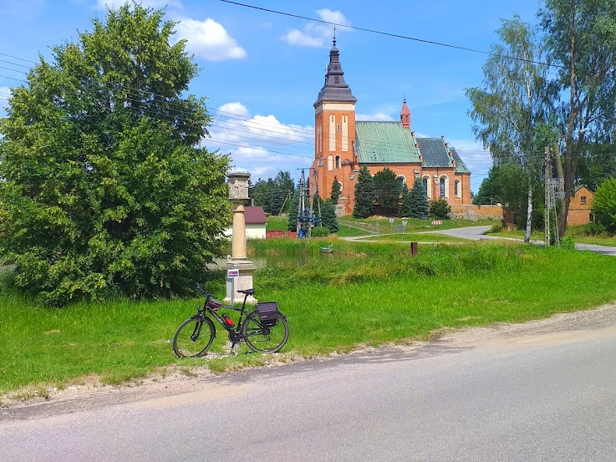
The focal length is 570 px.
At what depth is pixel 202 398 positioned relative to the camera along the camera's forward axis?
6178 millimetres

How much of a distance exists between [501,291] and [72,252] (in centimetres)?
1188

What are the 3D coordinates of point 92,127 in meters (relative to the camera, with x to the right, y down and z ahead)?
(-6.03, -2.90, 15.69)

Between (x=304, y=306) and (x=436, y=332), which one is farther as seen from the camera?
(x=304, y=306)

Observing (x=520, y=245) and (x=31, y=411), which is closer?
(x=31, y=411)

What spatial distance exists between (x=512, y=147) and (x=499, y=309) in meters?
26.9

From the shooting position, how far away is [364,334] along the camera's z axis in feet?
34.1

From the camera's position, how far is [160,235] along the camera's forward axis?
14638 mm

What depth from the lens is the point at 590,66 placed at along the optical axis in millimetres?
33070

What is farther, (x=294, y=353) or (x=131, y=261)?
(x=131, y=261)

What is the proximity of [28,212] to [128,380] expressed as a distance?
27.6ft

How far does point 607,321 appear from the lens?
12367 mm

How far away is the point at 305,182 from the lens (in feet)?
230

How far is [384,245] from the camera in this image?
47.7 metres

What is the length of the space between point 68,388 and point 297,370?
2.90 metres

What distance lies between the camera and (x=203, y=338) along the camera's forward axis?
8751mm

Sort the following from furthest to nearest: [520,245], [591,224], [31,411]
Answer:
[591,224]
[520,245]
[31,411]

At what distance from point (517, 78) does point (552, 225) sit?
1235cm

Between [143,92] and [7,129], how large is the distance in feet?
18.8

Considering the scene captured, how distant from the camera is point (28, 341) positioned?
963 cm

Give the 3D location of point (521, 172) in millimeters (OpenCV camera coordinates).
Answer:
(13427, -3699, 37246)

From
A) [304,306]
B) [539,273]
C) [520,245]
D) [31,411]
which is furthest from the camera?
[520,245]

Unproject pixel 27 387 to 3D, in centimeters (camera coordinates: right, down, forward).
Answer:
(-331, 185, 658)
